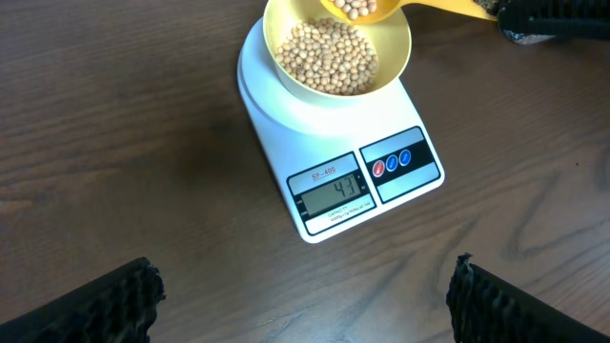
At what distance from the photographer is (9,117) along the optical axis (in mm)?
273

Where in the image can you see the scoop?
[362,8]

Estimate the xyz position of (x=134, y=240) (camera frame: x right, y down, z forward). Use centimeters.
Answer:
(-14.7, 5.9, 26.1)

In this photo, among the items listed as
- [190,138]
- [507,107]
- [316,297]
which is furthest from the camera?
[507,107]

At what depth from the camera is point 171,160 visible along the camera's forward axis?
28.2 cm

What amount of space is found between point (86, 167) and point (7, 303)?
0.383 feet

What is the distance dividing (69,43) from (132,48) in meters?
0.059

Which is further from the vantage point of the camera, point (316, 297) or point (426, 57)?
point (426, 57)

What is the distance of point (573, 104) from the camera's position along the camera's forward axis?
1.174 feet

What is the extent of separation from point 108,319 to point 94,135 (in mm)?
259

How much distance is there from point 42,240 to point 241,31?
26.3 cm

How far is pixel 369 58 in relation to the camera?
11.18 inches

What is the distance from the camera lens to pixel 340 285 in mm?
273

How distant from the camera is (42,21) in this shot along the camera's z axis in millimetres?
301

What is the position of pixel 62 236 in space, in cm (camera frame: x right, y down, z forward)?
(-20.4, 5.4, 25.4)

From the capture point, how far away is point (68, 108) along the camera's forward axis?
282 mm

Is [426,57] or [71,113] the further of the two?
[426,57]

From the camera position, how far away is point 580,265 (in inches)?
12.09
